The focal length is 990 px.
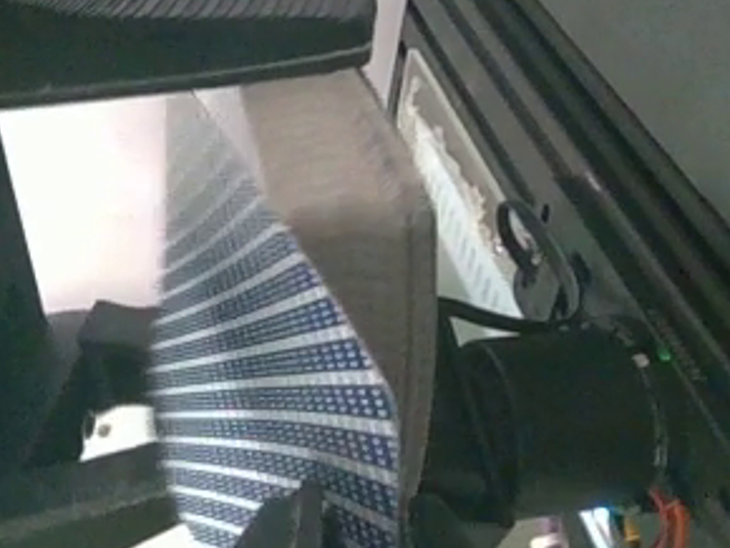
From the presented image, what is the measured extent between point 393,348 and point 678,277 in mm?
261

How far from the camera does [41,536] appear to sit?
0.151m

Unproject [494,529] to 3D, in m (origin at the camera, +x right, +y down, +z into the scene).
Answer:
(0.039, 0.078, 0.309)

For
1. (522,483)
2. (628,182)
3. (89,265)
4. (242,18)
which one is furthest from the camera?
(89,265)

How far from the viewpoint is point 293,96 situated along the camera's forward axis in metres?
0.116

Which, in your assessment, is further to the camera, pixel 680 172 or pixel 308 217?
pixel 680 172

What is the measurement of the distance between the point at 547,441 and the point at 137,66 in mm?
233

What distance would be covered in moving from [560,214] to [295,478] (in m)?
0.312

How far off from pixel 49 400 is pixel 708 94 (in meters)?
0.237

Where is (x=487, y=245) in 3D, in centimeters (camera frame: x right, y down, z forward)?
(5.9, -1.5, 48.8)

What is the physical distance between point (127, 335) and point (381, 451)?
0.101 meters

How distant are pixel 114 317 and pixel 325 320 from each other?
10.4 cm

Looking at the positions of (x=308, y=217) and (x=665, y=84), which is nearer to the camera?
(x=308, y=217)

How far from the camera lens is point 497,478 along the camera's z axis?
31.1 cm

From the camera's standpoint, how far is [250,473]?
12.0cm

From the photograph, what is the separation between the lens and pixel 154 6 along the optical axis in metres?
0.116

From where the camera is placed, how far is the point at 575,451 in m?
0.321

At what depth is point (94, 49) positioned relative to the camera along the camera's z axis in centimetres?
11.2

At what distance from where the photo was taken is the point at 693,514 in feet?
1.094

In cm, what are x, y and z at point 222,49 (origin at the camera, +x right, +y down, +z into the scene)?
(-1.7, -2.7, 11.7)

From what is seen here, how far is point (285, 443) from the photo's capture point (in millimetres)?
111

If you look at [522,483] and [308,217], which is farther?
[522,483]

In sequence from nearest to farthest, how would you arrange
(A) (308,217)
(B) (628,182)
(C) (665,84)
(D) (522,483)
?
(A) (308,217)
(D) (522,483)
(C) (665,84)
(B) (628,182)
